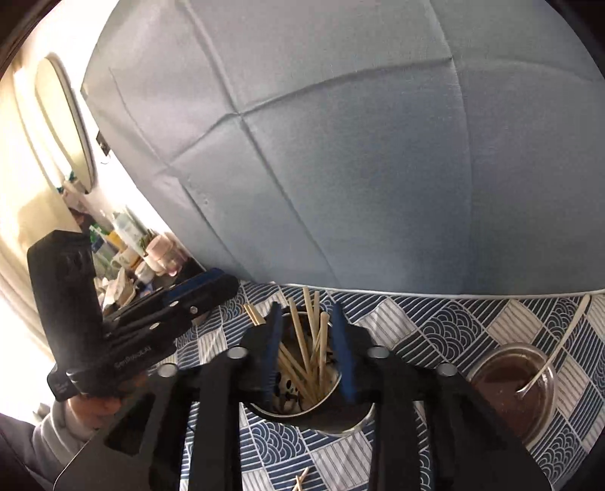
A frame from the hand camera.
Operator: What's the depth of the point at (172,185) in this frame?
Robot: Roughly 35.4 cm from the viewpoint.
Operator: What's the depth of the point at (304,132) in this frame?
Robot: Roughly 20.0 cm from the viewpoint.
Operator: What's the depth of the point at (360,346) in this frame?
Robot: Roughly 8.8 cm from the viewpoint.
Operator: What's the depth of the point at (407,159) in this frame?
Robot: Roughly 18.0 cm from the viewpoint.
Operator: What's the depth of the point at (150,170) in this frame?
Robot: Roughly 34.4 cm from the viewpoint.
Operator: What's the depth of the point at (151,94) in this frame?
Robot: Roughly 21.4 cm from the viewpoint.
